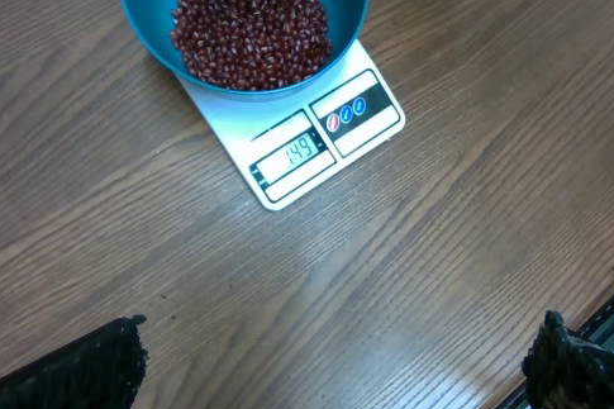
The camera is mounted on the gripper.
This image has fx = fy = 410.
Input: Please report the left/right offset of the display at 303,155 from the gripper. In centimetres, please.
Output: Approximately 3.6 centimetres left.
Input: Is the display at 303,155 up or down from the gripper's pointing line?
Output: You'd move down.
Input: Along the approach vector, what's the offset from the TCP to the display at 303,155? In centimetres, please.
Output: About 26.6 centimetres, forward only.
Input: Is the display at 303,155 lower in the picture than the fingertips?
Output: No.
